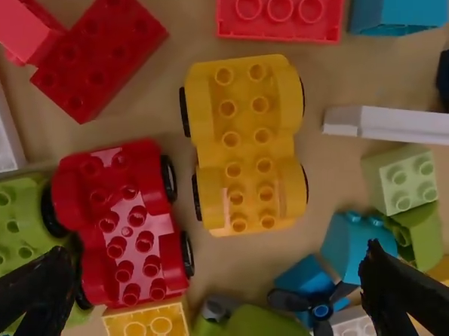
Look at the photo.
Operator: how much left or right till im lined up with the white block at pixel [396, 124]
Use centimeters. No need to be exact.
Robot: right by 9 centimeters
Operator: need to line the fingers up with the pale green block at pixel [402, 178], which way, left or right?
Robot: right
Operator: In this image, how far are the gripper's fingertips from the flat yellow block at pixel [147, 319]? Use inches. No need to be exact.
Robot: approximately 4 inches
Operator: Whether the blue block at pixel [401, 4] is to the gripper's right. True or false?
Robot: true
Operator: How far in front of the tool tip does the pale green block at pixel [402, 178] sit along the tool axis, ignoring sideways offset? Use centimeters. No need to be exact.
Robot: approximately 8 centimeters
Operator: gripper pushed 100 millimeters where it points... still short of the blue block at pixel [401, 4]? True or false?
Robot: false
